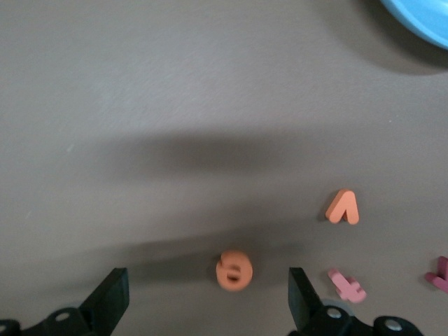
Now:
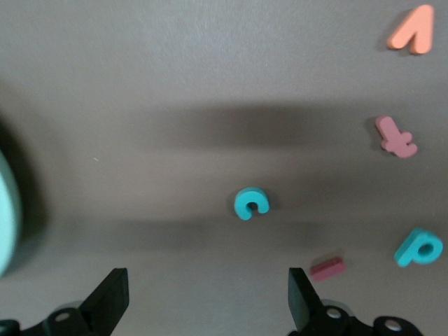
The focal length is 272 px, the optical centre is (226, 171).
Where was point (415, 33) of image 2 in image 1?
[345, 210]
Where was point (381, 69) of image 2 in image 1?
[325, 234]
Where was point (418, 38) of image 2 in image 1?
[348, 214]
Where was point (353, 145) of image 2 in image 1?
hidden
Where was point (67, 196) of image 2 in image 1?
out of view
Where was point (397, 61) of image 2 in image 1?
[336, 227]
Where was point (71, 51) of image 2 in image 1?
[36, 255]
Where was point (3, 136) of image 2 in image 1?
out of view
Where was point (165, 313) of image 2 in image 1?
out of view
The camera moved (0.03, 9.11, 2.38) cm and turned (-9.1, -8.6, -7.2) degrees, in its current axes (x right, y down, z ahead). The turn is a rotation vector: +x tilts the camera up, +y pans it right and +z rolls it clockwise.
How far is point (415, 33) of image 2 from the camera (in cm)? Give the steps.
Same point in image 1: (345, 210)
Lens distortion: small
Corrected for the turn = (345, 210) rotated by (9.1, 8.6, 7.2) degrees = (391, 186)
Shift in y = 186 - 33 = 153 px
Pixels from centre = 186 - 171 = 15 px
Depth = (focal length · move down - pixels from centre · move ahead) / shift = (272 · 9.11 - 15 · 2.38) / 153 = (2477.92 - 35.7) / 153 = 2442.22 / 153 = 16.0 cm
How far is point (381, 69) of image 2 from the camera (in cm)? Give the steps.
Same point in image 1: (325, 234)
Lens distortion: small
Corrected for the turn = (325, 234) rotated by (9.1, 8.6, 7.2) degrees = (364, 207)
Shift in y = 207 - 69 = 138 px
Pixels from centre = 207 - 171 = 36 px
Depth = (focal length · move down - pixels from centre · move ahead) / shift = (272 · 9.11 - 36 · 2.38) / 138 = (2477.92 - 85.68) / 138 = 2392.24 / 138 = 17.3 cm
